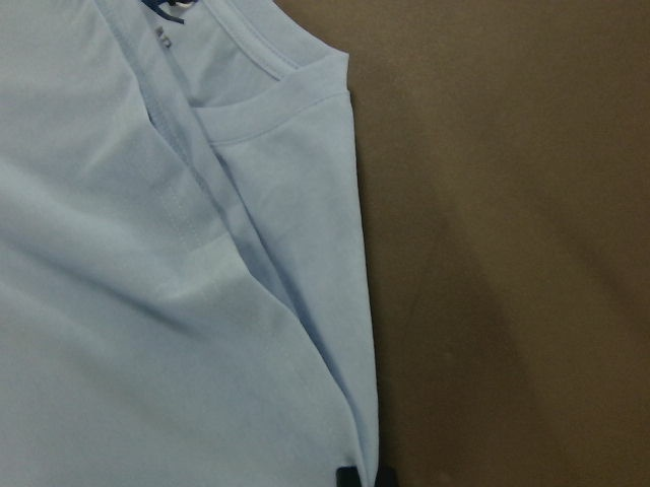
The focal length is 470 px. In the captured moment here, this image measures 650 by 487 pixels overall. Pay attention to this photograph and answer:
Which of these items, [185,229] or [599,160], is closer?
[599,160]

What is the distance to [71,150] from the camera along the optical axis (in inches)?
9.15

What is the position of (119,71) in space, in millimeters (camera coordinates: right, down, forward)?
(-103, -85, 234)

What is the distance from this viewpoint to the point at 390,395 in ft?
0.608

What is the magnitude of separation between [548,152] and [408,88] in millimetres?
63

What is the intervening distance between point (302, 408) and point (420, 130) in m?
0.124

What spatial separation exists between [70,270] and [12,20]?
0.147 m

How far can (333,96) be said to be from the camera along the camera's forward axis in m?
0.209

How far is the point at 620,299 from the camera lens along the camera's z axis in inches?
6.82

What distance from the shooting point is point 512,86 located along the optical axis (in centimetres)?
19.4

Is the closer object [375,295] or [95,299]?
[375,295]

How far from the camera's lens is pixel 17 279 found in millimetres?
226

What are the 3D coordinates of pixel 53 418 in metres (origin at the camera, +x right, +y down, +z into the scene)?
(-0.124, 0.081, 0.213)

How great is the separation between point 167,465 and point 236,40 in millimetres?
194

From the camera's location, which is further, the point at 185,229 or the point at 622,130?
the point at 185,229

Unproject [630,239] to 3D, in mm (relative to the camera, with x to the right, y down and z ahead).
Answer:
(114, -1, 176)

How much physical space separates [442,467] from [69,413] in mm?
164

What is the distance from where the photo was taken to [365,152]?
20.3cm

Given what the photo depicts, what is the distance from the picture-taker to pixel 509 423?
0.175 metres

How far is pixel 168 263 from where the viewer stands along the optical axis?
0.694ft

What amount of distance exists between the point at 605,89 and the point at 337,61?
0.111 metres
